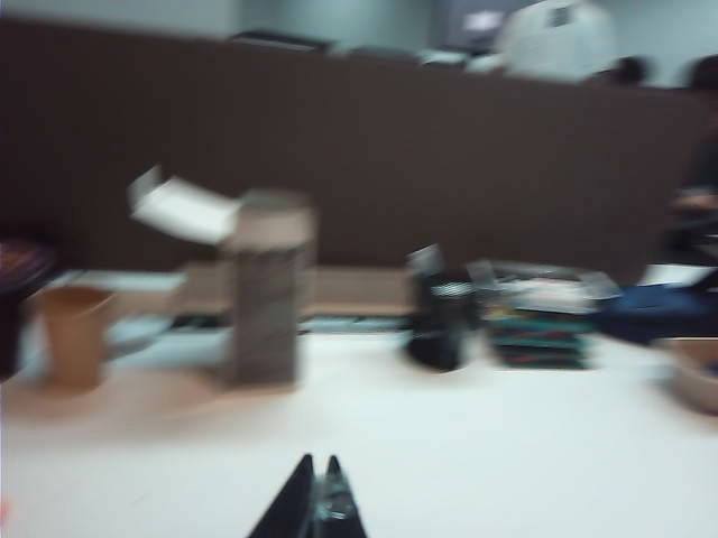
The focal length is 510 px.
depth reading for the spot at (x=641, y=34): 135 inches
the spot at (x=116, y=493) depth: 16 inches
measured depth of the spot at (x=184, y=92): 26 inches
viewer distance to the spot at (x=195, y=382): 22 inches
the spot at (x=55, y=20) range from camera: 24 inches
